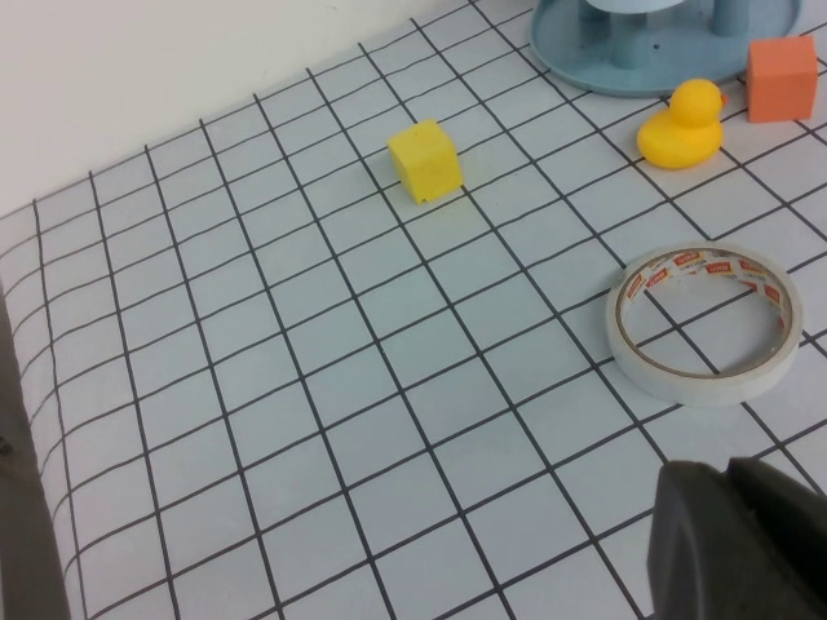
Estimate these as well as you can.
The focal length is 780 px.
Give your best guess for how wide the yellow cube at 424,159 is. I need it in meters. 0.040 meters.
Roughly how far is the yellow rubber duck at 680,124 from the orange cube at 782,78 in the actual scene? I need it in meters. 0.065 meters.
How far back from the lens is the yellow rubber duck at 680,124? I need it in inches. 18.3 inches.
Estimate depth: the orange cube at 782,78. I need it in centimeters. 46.4 centimeters.
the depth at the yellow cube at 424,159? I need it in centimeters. 48.7 centimeters.
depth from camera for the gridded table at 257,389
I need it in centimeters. 45.1 centimeters.
